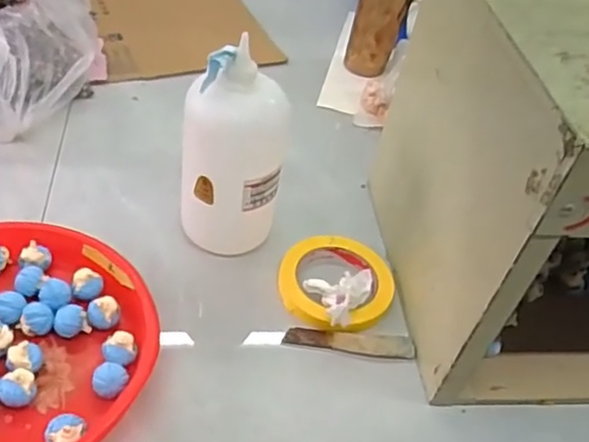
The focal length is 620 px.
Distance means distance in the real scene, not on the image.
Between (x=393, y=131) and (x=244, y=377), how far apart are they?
290mm

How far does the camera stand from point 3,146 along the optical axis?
680mm

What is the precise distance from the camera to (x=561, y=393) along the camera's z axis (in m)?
0.558

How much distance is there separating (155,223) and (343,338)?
0.230 metres

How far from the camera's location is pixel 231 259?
2.047ft

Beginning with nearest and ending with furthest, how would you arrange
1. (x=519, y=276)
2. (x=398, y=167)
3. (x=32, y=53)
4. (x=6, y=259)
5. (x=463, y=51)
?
(x=519, y=276) → (x=463, y=51) → (x=6, y=259) → (x=398, y=167) → (x=32, y=53)

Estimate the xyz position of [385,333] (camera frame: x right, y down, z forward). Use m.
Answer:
(0.084, 0.104, 0.582)

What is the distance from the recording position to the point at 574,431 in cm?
53.5

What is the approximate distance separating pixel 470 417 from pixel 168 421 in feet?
0.830

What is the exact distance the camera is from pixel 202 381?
1.712 ft

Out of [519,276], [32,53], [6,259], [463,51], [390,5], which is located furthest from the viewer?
[390,5]

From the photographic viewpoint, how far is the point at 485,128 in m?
0.461

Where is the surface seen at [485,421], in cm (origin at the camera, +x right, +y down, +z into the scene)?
(16.0, 16.9, 53.4)

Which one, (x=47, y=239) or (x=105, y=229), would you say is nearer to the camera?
(x=47, y=239)

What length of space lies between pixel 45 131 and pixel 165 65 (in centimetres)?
20.6

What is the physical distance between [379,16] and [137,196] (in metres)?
0.391

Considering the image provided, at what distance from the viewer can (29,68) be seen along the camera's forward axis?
2.308 ft

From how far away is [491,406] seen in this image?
1.784ft

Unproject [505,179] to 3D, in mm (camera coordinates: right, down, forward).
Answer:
(142, -28, 427)

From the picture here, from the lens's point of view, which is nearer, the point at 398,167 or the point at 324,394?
the point at 324,394

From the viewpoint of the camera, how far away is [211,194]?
0.565 m

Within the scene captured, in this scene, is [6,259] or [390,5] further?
[390,5]

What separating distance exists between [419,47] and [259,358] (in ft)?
1.050
